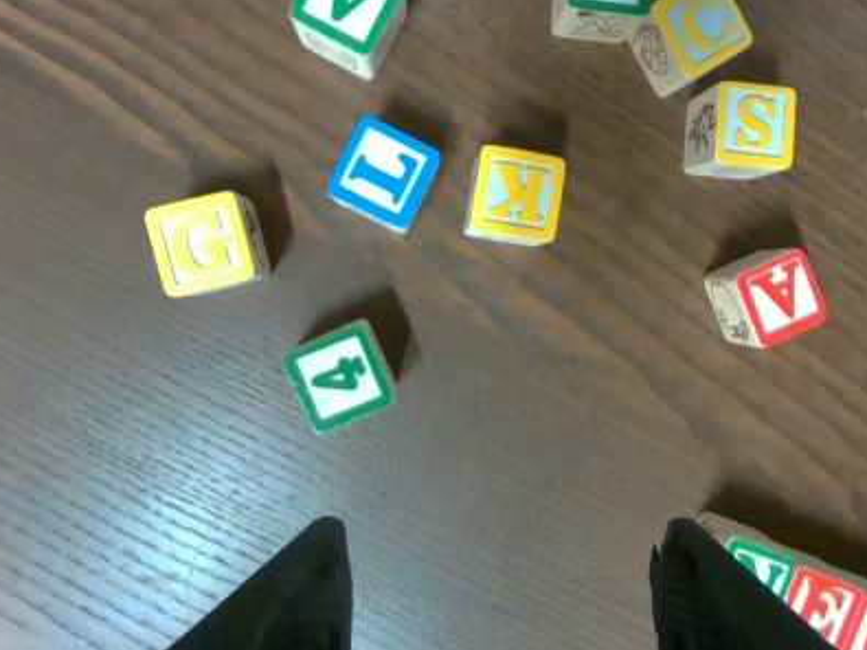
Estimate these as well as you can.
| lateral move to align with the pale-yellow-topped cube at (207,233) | 3.8 inches left. |
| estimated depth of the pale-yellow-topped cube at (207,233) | 9.3 inches. |
